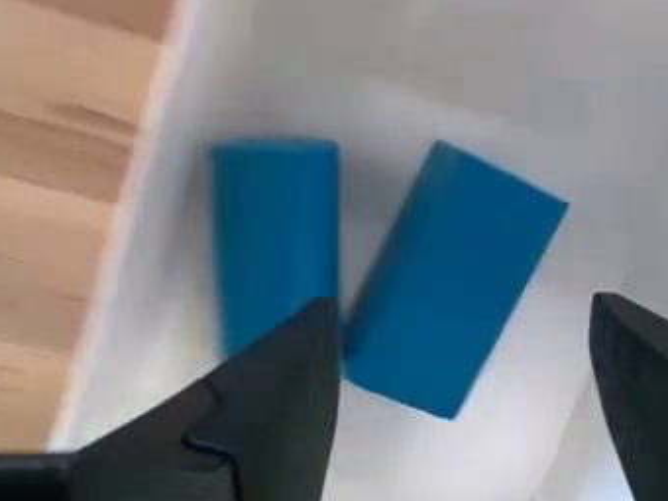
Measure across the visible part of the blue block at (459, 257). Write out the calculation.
True size ≈ 6.2 cm
Opposite edges: (390, 396), (503, 171)
Apparent size = √((503 - 390)² + (396 - 171)²) = 252 px
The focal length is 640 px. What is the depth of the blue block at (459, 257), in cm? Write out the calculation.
Distance = focal length · true size / apparent size = 640 · 6.2 / 252 = 15.7 cm
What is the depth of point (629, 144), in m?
0.186
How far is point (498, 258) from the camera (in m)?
0.155
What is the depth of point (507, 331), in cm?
19.4
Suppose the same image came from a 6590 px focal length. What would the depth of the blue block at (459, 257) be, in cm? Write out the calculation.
Distance = focal length · true size / apparent size = 6590 · 6.2 / 252 = 162.1 cm
